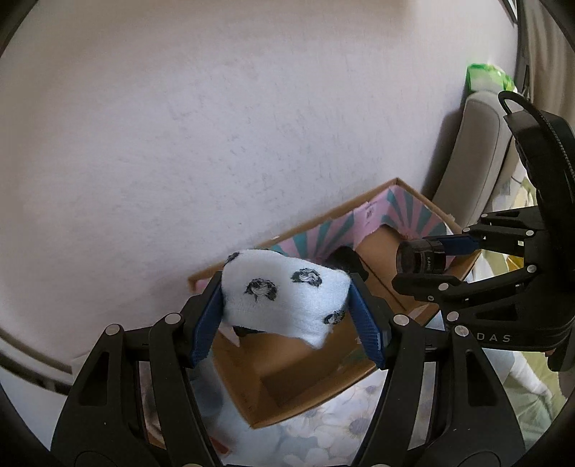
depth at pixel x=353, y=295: 3.9 in
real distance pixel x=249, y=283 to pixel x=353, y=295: 2.0 in
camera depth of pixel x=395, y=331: 2.8 in
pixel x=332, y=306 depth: 3.9 in
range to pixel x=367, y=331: 3.2 in
